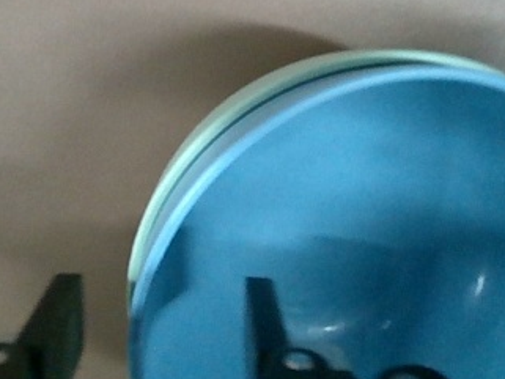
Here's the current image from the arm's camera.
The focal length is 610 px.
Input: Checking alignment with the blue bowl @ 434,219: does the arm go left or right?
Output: I'd say right.
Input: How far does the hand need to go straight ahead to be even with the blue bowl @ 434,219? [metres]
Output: Looks like 0.039 m.
